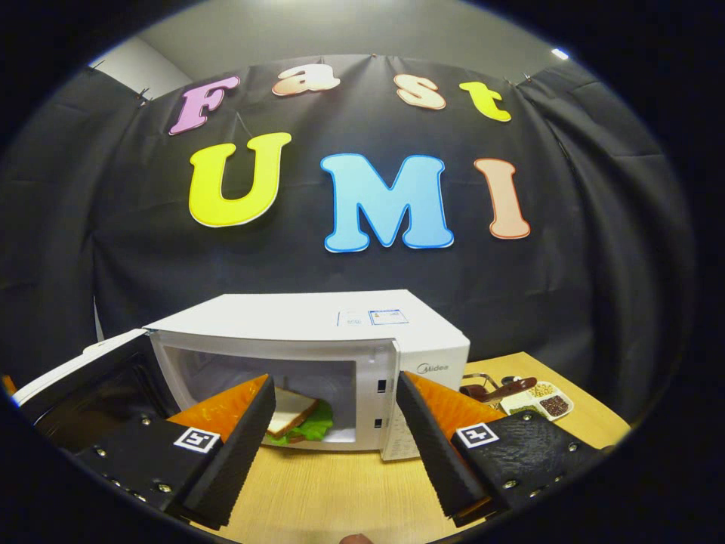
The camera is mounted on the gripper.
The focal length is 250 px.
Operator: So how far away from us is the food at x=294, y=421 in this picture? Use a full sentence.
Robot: From where the picture was taken, the food at x=294, y=421 is about 27.2 cm away.
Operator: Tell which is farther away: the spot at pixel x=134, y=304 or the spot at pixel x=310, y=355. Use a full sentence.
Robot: Seen from the camera, of the spot at pixel x=134, y=304 and the spot at pixel x=310, y=355 the further one is the spot at pixel x=134, y=304.
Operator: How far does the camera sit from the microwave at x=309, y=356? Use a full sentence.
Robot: Measured from the camera, the microwave at x=309, y=356 is 22.0 cm away.
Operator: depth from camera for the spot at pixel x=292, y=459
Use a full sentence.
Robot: Measured from the camera, the spot at pixel x=292, y=459 is 24.4 cm away.
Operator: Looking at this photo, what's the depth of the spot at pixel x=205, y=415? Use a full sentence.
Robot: From where the picture was taken, the spot at pixel x=205, y=415 is about 7.7 cm away.
